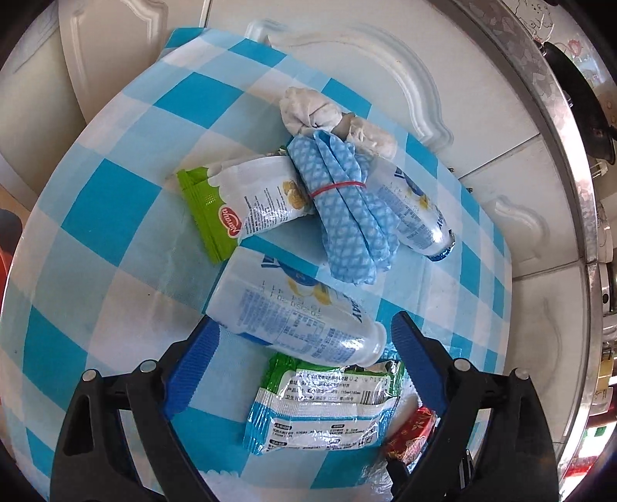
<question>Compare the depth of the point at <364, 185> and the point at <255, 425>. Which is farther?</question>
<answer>point at <364, 185></answer>
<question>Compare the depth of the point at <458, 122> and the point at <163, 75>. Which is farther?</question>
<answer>point at <458, 122></answer>
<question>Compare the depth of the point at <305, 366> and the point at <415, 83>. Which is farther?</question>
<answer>point at <415, 83></answer>
